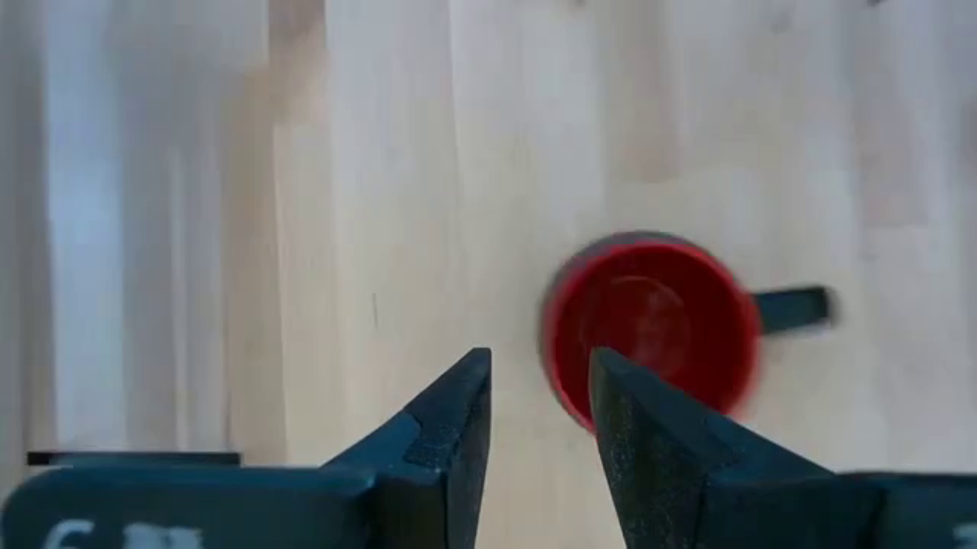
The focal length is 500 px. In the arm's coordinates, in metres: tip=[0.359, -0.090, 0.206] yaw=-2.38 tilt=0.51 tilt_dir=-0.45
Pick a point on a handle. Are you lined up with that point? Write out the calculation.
Handle: at (796, 307)
Where the gripper would land: (576, 351)
Gap right in the picture ≈ 0.127 m
Gap up in the picture ≈ 0.025 m
Picture right, in the arm's axes = (cos(yaw), sin(yaw)) = (cos(-2.38), sin(-2.38)) = (-0.724, -0.690)
Picture up, in the arm's axes = (-sin(yaw), cos(yaw)) = (0.690, -0.724)
Move = gap right × picture right + gap up × picture up = 0.127 × (-0.724, -0.690) + 0.025 × (0.690, -0.724) = (-0.075, -0.106) m
Goal = tip + move = (0.359, -0.090) + (-0.075, -0.106) = (0.284, -0.196) m
Distance to move = √((-0.075)² + (-0.106)²) = 0.130 m
Lined up (within 0.02 m)? 0.130 ≥ 0.02, so no
